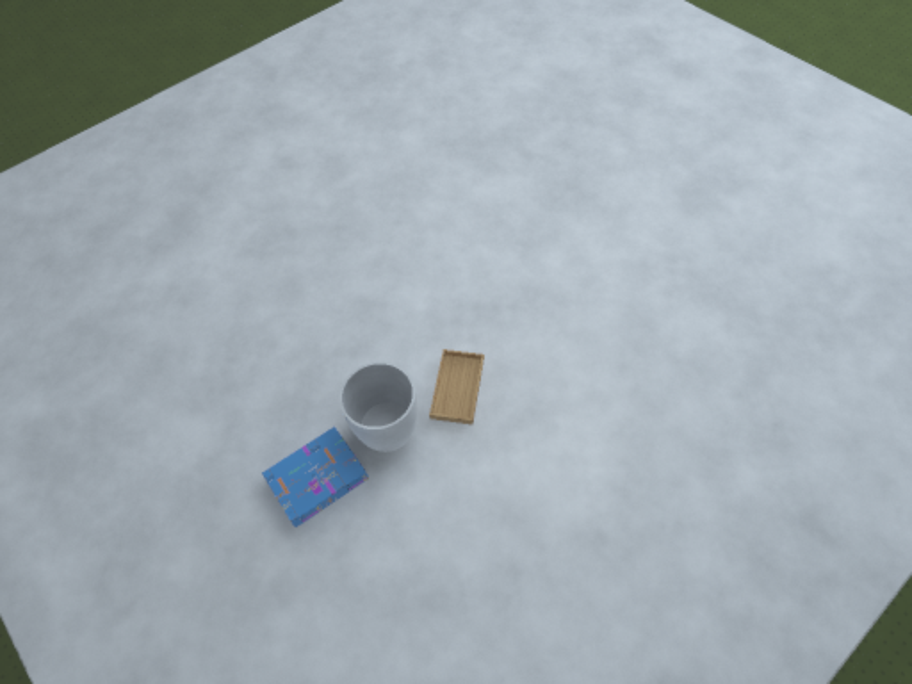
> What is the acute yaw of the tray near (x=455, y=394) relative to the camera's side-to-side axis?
About 80°.
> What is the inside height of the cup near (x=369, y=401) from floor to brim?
About 0.067 metres.
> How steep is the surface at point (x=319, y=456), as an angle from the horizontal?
About 0°.
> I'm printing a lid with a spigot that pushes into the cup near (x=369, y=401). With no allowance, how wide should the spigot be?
About 0.066 metres.
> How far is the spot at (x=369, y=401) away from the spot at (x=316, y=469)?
About 0.086 metres.
